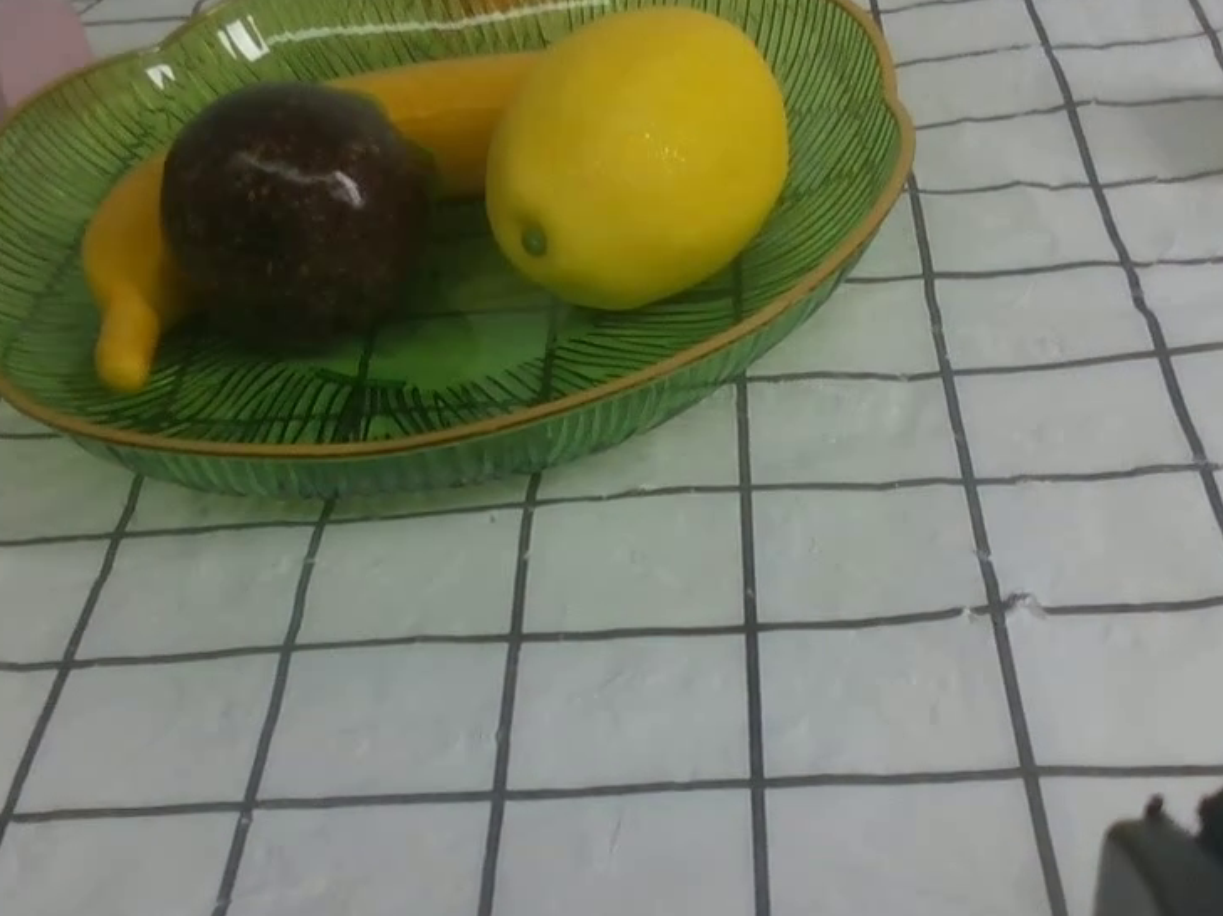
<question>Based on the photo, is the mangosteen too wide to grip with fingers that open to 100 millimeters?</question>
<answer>No.</answer>
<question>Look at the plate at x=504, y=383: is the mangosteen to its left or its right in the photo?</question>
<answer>Left.</answer>
